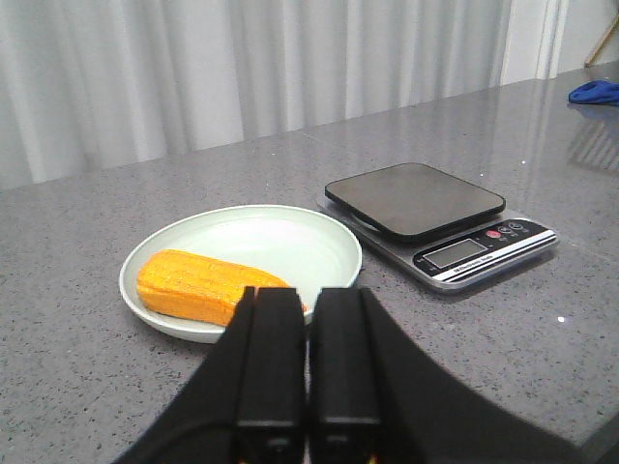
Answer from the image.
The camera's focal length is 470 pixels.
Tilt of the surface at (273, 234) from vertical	70°
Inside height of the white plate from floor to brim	1in
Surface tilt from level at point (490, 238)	3°
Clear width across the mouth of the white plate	8in
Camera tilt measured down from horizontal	28°
